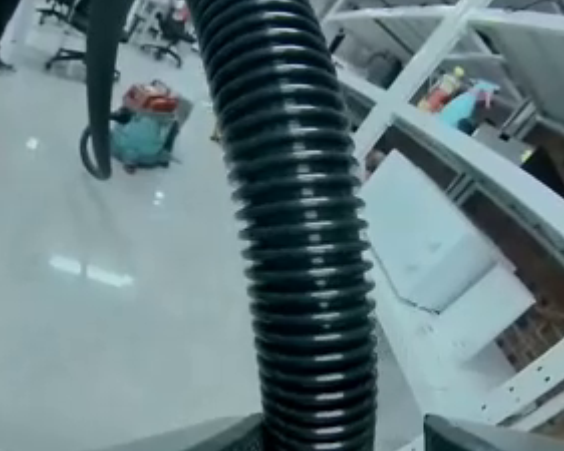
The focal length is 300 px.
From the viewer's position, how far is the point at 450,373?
1.839 ft

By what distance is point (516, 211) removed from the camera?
0.997 meters

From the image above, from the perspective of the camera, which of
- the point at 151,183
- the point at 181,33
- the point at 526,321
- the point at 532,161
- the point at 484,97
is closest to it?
the point at 532,161

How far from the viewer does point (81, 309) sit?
89.3cm

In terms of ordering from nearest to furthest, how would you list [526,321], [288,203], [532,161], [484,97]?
1. [288,203]
2. [532,161]
3. [484,97]
4. [526,321]

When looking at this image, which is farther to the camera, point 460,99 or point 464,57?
point 464,57

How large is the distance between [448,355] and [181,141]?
2.276 m

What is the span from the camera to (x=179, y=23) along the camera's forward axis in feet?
13.493

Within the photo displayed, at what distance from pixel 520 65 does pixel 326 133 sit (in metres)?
1.235

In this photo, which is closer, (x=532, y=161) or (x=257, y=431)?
(x=257, y=431)

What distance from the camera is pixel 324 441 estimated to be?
76 mm

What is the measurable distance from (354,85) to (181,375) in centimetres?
134.8

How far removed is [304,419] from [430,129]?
2.844ft

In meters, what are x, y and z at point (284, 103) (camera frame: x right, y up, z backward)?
(0.000, 0.033, -0.081)

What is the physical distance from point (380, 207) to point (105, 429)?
0.981 meters

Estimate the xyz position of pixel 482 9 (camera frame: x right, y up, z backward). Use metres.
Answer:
(0.607, 0.738, -0.772)

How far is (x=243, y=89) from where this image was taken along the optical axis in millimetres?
87

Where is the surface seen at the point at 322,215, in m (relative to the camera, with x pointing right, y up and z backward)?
(0.010, 0.003, -0.081)

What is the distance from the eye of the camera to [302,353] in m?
0.079

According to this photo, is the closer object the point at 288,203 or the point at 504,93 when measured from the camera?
the point at 288,203

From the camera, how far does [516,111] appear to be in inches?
44.21

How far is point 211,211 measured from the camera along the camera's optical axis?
5.818 ft

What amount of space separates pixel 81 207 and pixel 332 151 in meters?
1.467
